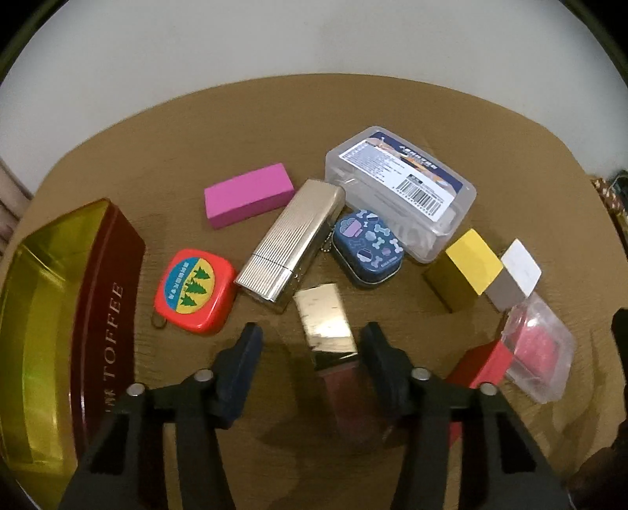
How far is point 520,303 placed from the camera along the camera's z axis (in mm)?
114

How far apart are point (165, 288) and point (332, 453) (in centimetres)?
14.4

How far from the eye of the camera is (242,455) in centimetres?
10.7

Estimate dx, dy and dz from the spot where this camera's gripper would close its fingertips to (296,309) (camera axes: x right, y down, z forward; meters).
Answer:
(-0.010, -0.008, 0.015)

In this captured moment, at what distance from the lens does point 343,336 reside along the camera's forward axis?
0.128 meters

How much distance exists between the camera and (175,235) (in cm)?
16.3

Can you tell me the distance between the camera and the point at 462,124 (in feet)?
0.748

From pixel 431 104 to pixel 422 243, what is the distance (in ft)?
0.813

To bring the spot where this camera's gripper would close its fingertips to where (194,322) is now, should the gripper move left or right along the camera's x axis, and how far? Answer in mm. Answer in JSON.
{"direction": "left", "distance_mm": 69}

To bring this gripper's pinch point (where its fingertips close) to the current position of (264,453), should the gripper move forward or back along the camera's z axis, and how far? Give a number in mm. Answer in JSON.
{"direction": "back", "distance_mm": 22}

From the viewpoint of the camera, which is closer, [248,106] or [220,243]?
[220,243]

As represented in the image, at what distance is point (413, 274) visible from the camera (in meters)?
0.149

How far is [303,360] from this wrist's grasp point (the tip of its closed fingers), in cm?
2.2

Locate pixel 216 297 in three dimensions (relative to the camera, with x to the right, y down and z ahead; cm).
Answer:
(-5.6, 1.9, 13.2)

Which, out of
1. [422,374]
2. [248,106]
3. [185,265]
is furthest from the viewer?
[248,106]

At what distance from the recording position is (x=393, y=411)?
6.6cm

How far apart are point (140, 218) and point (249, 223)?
4.31 inches

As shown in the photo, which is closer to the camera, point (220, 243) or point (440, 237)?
point (440, 237)

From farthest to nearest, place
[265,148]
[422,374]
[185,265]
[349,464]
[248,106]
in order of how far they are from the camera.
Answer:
[248,106] → [265,148] → [185,265] → [349,464] → [422,374]

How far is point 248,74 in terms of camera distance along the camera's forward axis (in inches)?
11.11

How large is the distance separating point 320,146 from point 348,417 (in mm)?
206

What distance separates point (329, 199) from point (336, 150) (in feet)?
0.132

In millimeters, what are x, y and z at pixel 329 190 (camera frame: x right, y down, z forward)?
(11, -48, 152)

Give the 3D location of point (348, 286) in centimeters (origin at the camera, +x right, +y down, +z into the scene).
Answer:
(2.2, 1.3, 14.9)

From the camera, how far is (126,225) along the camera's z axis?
0.140 meters

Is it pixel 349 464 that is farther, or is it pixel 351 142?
pixel 351 142

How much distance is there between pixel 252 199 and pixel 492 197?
0.209 metres
